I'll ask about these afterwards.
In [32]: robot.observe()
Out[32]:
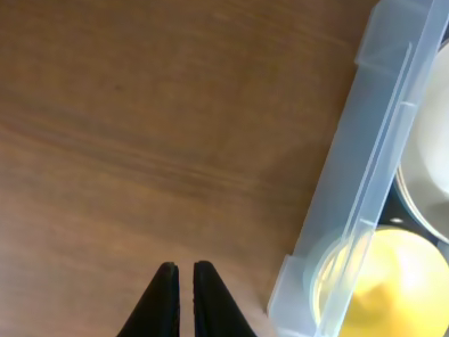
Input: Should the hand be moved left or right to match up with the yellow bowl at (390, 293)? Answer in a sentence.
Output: To center on the yellow bowl at (390, 293), the arm must translate right.
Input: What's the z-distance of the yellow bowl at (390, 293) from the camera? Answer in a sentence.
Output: The distance from the camera to the yellow bowl at (390, 293) is 340 millimeters.
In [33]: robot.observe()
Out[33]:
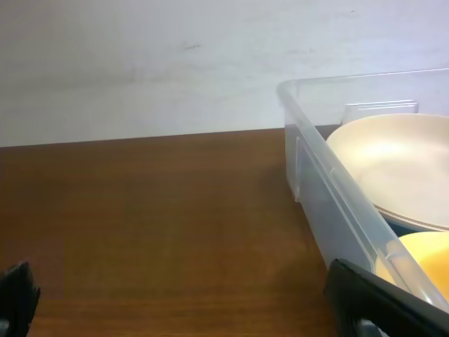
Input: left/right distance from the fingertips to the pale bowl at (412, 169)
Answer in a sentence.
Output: The lateral move that lines the hand up with the pale bowl at (412, 169) is 285 millimeters to the right.
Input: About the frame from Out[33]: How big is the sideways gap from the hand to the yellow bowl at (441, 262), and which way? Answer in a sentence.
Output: Taken left-right from the claw, the yellow bowl at (441, 262) is located 196 millimeters to the right.
